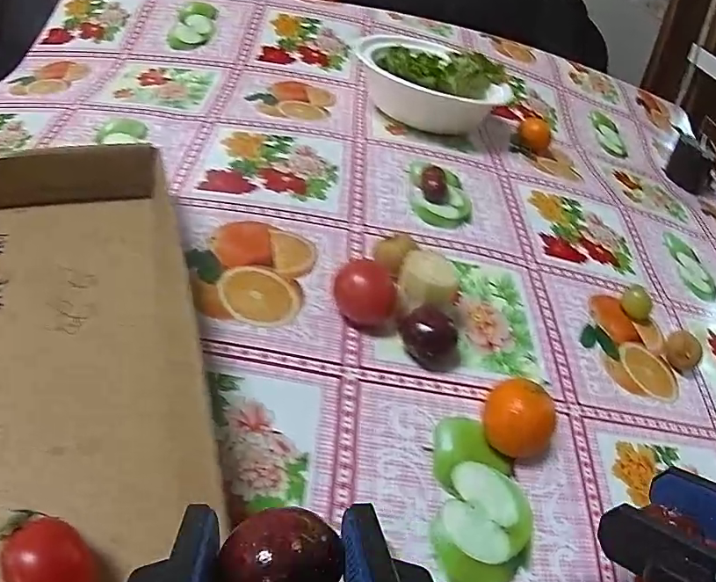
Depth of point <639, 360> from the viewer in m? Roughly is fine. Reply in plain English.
That's 0.32 m.
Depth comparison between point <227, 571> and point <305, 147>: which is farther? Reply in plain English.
I'd go with point <305, 147>.
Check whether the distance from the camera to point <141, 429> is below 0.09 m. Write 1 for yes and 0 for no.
0
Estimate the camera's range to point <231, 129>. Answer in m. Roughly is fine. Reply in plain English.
Somewhere near 0.42 m.
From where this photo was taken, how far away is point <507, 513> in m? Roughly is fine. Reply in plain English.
Close to 0.22 m.
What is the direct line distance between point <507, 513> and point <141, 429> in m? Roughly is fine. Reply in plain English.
Approximately 0.16 m.
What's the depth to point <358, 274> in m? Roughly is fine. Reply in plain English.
Its depth is about 0.27 m.
